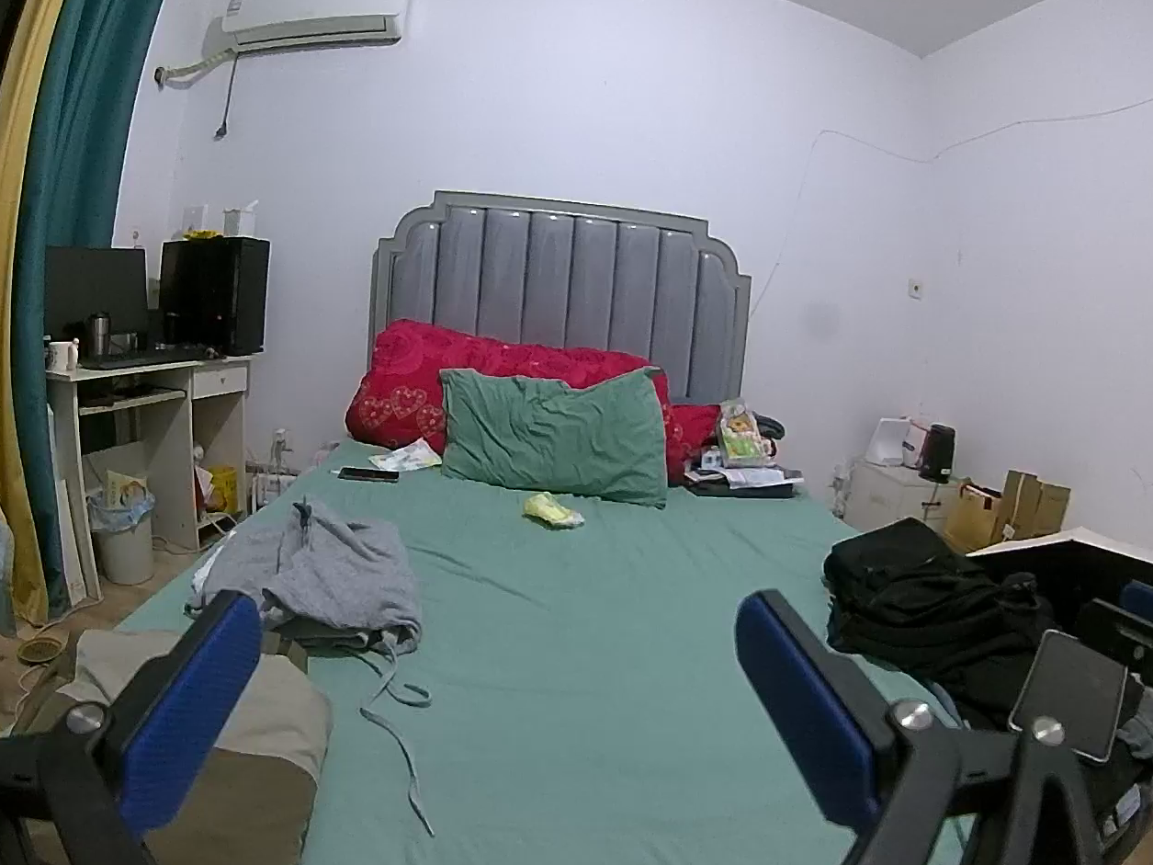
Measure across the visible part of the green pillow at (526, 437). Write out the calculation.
Real span ≈ 63.0 cm
Opposite edges: (446, 437), (664, 437)
Span in pixels = 664 - 446 = 218 px
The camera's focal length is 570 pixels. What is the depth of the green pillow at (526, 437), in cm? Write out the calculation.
Distance = focal length · real span / span in pixels = 570 · 63.0 / 218 = 164.7 cm
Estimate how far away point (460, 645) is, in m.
0.77
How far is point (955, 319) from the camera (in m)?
2.19
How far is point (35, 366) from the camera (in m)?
1.21
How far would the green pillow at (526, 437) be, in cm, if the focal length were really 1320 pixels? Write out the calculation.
Distance = focal length · real span / span in pixels = 1320 · 63.0 / 218 = 381.5 cm
